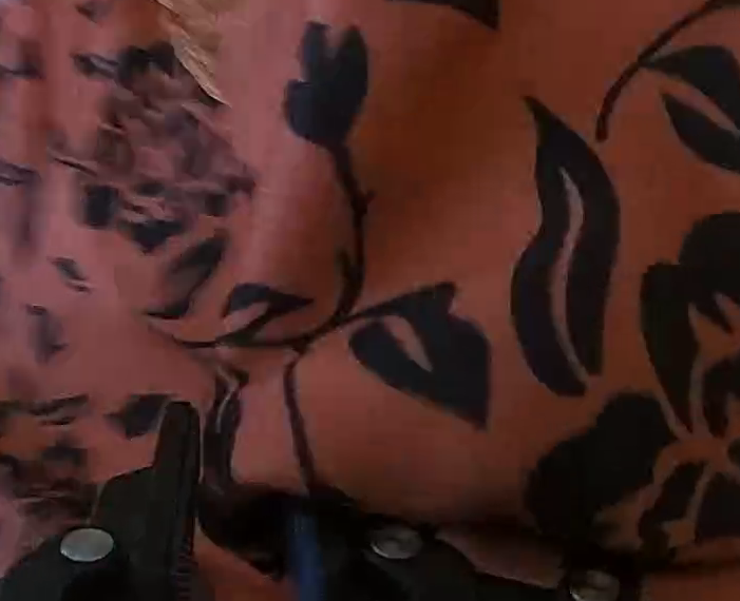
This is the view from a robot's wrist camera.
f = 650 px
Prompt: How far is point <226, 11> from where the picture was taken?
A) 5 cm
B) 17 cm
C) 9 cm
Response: B

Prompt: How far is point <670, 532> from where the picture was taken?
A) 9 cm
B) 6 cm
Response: A

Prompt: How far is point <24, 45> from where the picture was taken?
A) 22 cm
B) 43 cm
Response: A

